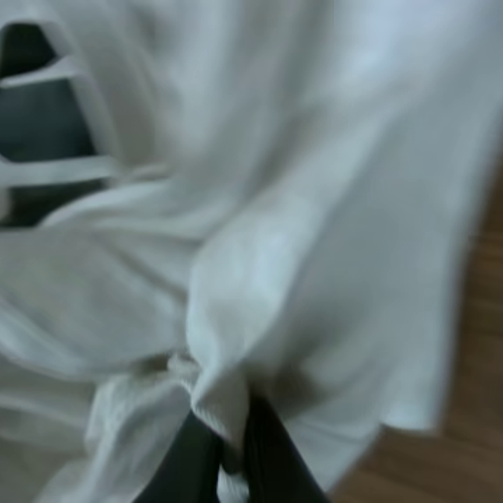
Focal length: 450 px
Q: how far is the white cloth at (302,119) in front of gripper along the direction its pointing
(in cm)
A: 6.8
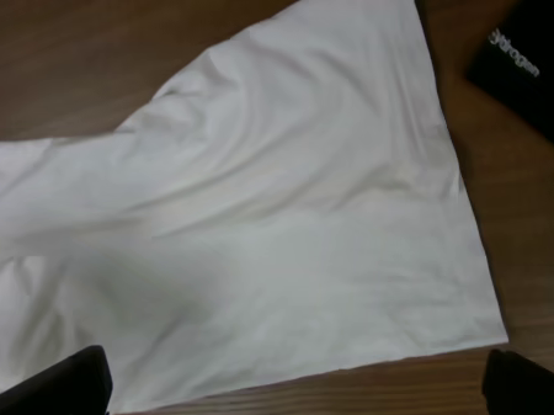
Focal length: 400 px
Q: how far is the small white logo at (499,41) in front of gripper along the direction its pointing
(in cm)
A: 25.6
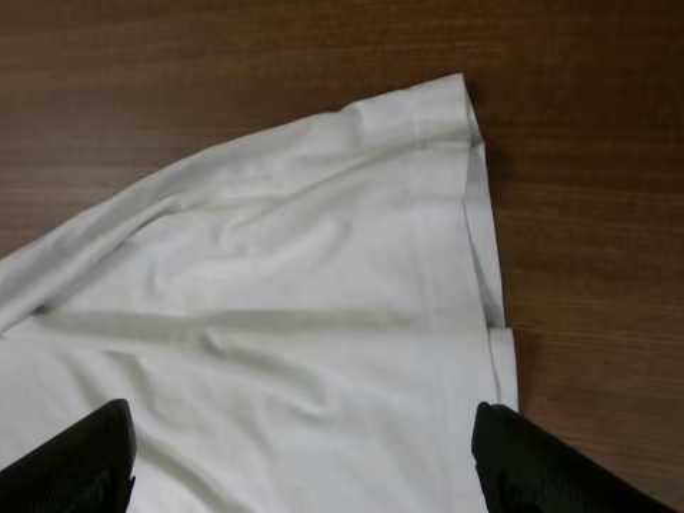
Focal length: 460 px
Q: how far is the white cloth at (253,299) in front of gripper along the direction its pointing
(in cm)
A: 14.8
